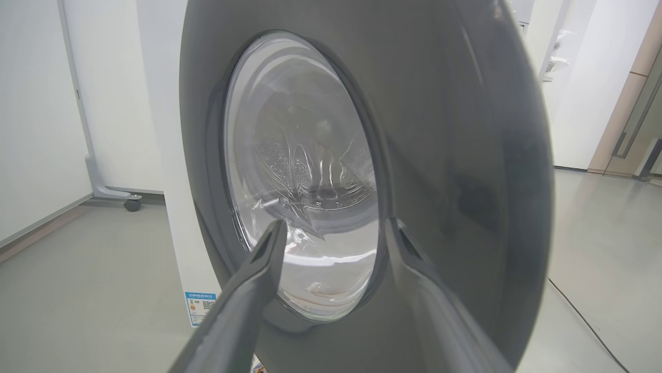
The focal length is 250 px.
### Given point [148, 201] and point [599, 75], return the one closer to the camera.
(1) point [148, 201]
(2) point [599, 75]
(1)

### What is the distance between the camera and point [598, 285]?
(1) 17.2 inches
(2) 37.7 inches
(2)

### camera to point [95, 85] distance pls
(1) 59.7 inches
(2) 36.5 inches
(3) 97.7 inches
(2)

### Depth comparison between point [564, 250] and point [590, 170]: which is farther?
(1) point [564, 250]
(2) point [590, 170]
(2)

